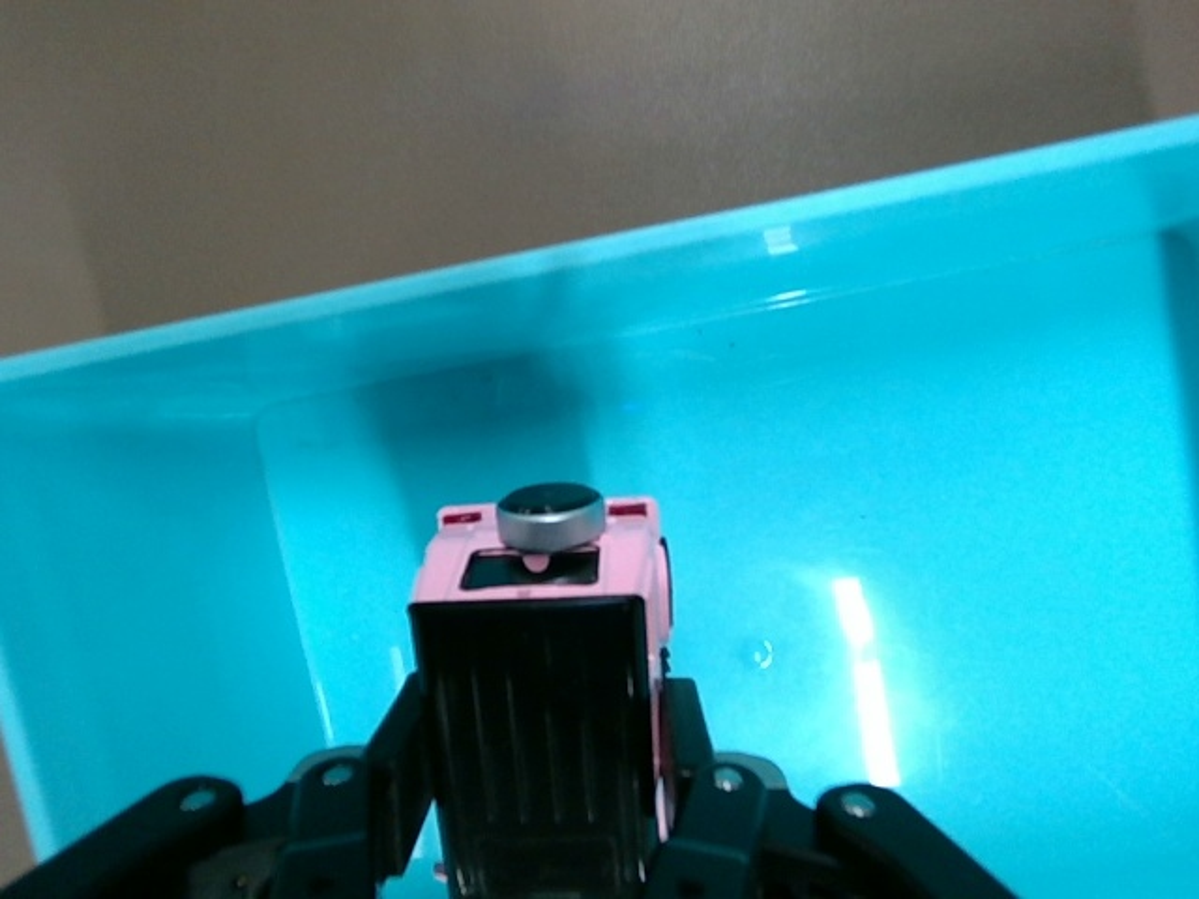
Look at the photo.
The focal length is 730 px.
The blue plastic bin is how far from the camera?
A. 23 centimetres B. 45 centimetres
A
